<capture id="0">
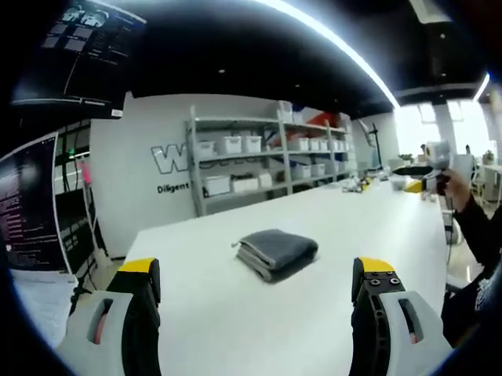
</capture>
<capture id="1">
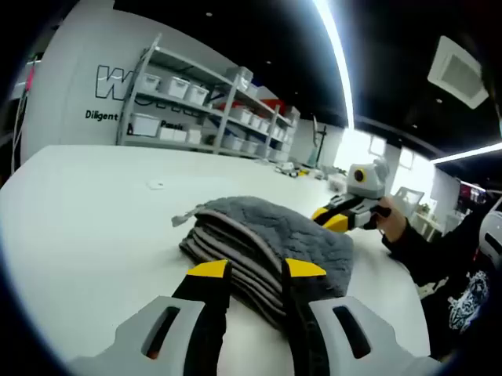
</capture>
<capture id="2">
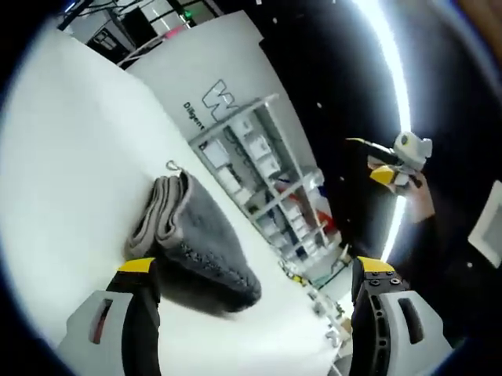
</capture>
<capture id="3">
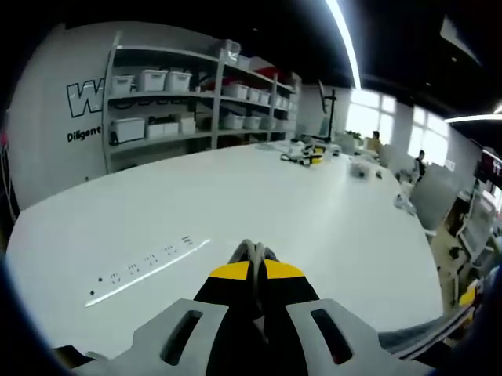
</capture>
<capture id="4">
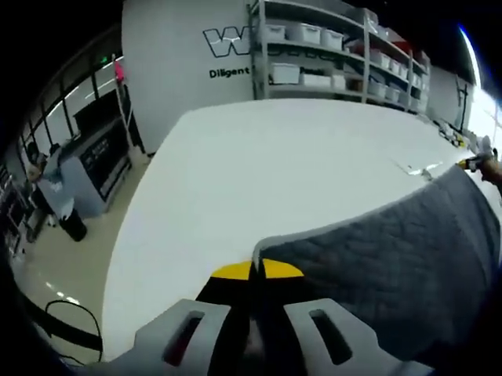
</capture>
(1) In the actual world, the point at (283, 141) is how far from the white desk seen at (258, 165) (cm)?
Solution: Approx. 9.4 cm
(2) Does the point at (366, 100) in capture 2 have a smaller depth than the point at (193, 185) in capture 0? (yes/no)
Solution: Yes
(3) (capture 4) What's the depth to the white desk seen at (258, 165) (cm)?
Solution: Approx. 23.3 cm
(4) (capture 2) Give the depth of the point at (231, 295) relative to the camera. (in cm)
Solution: Approx. 16.6 cm
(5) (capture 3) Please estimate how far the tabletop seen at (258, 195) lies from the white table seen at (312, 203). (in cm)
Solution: Approx. 17.1 cm
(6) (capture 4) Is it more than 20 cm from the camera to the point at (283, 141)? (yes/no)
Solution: Yes
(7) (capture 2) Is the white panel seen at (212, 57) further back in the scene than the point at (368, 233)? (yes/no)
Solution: No
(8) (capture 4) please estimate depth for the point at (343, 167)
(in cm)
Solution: Approx. 22.0 cm
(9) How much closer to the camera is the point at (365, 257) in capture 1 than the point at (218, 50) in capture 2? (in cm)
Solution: 179.8 cm
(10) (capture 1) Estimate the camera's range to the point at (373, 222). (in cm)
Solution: Approx. 30.0 cm
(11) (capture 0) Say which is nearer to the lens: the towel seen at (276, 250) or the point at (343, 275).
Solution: The point at (343, 275)
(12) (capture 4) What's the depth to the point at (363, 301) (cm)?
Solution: Approx. 7.7 cm
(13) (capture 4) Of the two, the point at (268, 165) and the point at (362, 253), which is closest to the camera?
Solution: The point at (362, 253)
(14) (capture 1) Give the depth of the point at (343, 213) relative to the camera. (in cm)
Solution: Approx. 26.6 cm
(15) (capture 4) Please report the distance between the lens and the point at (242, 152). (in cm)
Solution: Approx. 27.0 cm
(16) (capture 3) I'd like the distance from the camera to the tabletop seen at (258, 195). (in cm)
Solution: Approx. 50.9 cm
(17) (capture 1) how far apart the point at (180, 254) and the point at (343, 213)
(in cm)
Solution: Approx. 27.1 cm
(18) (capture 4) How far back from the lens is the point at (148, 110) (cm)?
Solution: Approx. 172.8 cm
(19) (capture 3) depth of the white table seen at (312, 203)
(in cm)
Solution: Approx. 49.3 cm
